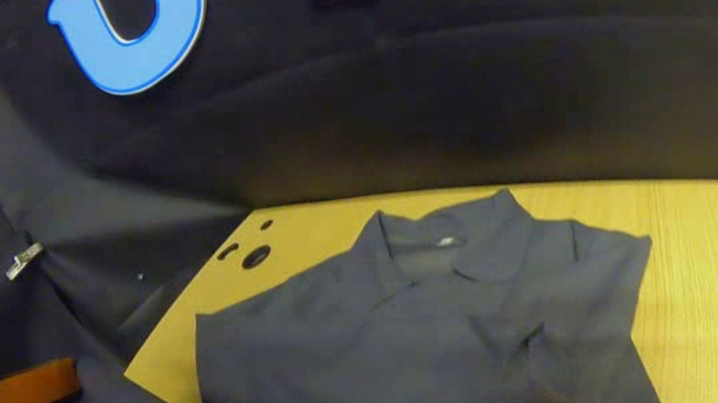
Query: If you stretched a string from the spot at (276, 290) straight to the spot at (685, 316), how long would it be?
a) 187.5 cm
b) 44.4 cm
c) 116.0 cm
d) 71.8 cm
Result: b
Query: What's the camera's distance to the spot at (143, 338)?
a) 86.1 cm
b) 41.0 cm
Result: a
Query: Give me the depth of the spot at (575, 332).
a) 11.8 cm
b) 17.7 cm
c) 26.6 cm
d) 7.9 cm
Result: c
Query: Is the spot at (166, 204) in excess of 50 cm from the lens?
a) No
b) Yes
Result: b
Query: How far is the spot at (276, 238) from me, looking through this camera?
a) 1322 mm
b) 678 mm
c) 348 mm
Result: b
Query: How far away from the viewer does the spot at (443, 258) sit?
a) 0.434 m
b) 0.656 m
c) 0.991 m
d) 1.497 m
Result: a
